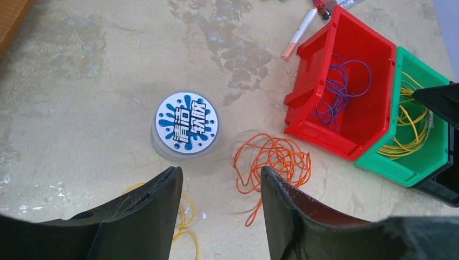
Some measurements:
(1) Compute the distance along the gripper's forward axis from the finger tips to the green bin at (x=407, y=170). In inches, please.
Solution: ~4.4 inches
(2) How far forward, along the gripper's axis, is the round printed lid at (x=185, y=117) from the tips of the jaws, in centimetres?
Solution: ~7.6 centimetres
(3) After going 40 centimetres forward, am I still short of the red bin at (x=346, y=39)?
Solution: no
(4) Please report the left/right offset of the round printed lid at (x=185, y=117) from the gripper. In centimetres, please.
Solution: 3.6 centimetres left
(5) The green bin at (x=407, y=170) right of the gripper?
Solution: yes
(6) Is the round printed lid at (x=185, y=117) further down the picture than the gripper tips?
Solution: no
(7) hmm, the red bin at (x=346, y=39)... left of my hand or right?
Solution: right
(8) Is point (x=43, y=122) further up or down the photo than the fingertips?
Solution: up
